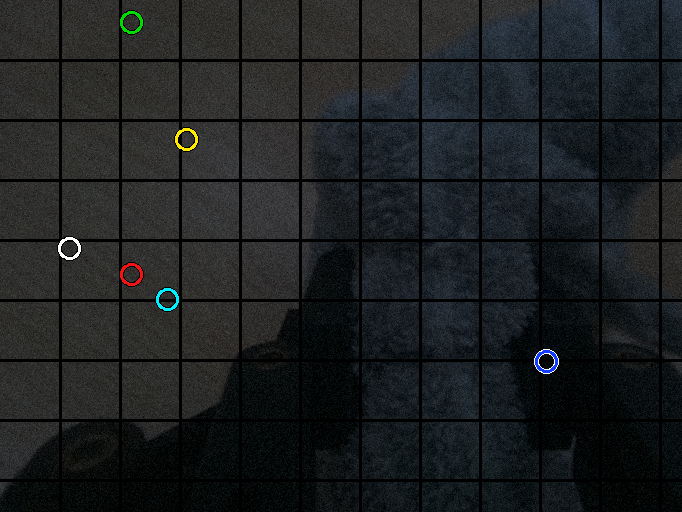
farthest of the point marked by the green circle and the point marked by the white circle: The point marked by the green circle
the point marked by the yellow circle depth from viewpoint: 19 centimetres
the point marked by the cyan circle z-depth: 16 centimetres
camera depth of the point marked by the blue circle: 7 centimetres
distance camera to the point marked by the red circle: 17 centimetres
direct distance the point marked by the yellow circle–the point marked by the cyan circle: 7 centimetres
